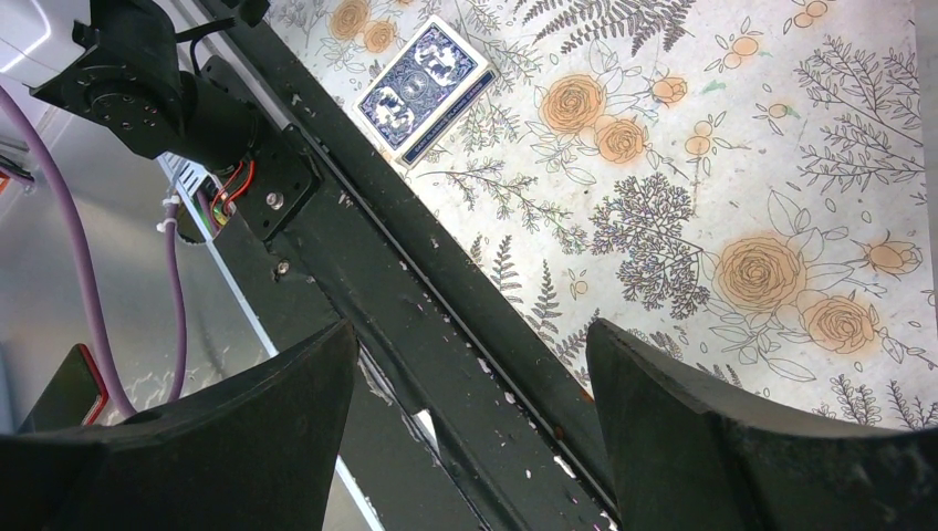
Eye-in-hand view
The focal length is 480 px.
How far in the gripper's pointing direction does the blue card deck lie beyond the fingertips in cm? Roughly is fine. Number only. 23
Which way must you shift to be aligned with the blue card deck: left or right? left
